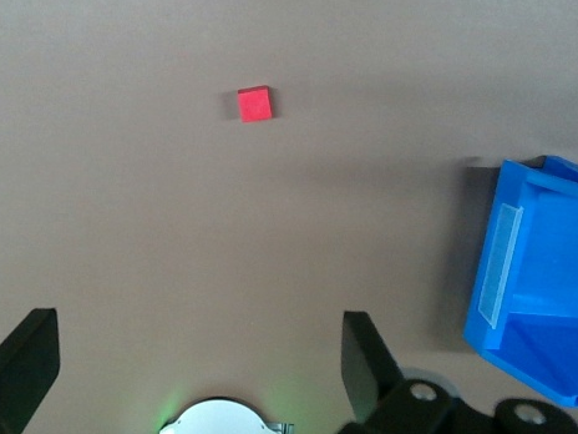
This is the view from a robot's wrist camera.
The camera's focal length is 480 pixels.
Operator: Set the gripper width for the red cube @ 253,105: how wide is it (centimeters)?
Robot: approx. 4.2 cm
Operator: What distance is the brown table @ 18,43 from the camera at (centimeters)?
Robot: approx. 59.0 cm
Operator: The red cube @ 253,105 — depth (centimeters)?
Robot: approx. 57.0 cm
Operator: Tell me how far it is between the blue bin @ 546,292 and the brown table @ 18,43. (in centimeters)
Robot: approx. 75.2 cm
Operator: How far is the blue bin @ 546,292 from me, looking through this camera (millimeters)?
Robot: approx. 634 mm
